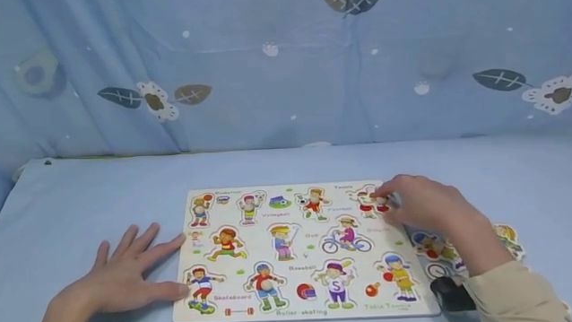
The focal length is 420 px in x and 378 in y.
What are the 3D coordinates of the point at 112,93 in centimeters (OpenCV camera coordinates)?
(-26.8, -11.3, 61.8)

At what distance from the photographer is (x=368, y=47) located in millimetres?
607

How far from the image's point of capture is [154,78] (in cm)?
63.6

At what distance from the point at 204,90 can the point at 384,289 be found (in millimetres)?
380

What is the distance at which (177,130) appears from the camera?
2.318 feet

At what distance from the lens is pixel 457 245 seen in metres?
0.482

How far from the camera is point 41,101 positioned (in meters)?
0.634

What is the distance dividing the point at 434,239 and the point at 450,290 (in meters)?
0.116

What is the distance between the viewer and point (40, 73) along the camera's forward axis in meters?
0.613

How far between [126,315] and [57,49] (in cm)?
41.3

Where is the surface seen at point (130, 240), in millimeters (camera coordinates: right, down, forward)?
(-213, 121, 580)

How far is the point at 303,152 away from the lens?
2.739ft

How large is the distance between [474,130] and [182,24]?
0.517 meters

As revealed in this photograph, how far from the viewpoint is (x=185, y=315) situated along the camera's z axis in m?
0.510

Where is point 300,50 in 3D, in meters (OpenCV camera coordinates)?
(0.021, -0.175, 0.595)

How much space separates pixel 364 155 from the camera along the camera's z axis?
82.3 centimetres

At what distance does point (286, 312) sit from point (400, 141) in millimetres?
399
